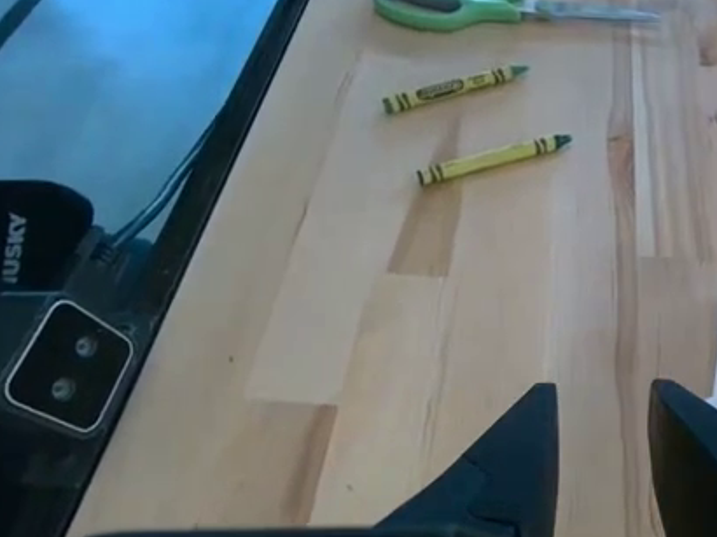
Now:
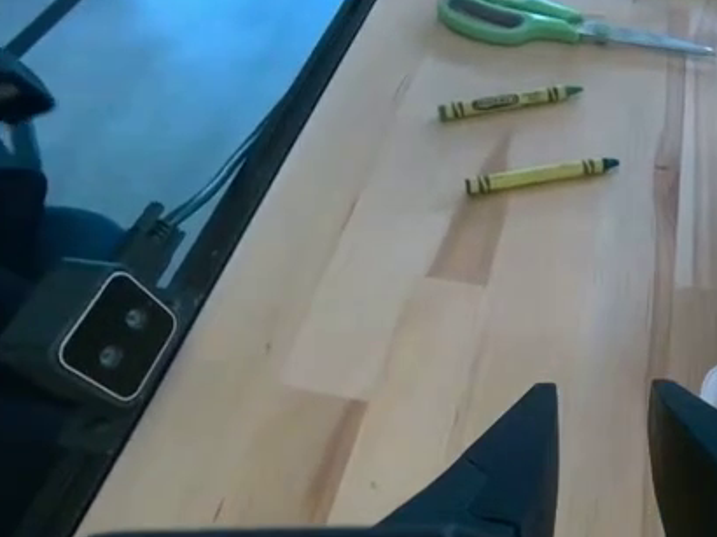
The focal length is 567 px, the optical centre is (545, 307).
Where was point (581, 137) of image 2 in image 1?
[530, 116]
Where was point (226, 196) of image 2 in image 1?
[174, 212]
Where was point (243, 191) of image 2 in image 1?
[191, 206]
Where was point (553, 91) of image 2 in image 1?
[498, 73]
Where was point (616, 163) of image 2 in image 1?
[568, 139]
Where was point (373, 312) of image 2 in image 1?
[335, 314]
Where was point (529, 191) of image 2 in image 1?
[482, 176]
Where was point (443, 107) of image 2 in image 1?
[387, 100]
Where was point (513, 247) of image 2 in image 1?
[471, 234]
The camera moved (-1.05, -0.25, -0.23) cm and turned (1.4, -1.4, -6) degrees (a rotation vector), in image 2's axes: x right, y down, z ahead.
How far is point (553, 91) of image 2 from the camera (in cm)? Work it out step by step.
Match in image 1: (498, 73)
Lens distortion: small
Without the rotation = (498, 73) rotated by (-1.4, 1.4, 6) degrees = (536, 86)
Disparity in x = 536 - 553 = -17 px
Pixels from centre = 536 - 545 = -9 px
Depth = (focal length * move right - pixels from centre * move ahead) / disparity = (567 * (-1.05) - (-9) * (-0.23)) / (-17) = (-595.35 - 2.07) / (-17) = -597.42 / (-17) = 35.1 cm
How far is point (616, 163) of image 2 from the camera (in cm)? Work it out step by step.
Match in image 1: (568, 139)
Lens distortion: small
Without the rotation = (568, 139) rotated by (-1.4, 1.4, 6) degrees = (598, 158)
Disparity in x = 598 - 616 = -18 px
Pixels from centre = 598 - 545 = 53 px
Depth = (focal length * move right - pixels from centre * move ahead) / disparity = (567 * (-1.05) - 53 * (-0.23)) / (-18) = (-595.35 - (-12.19)) / (-18) = -583.16 / (-18) = 32.4 cm
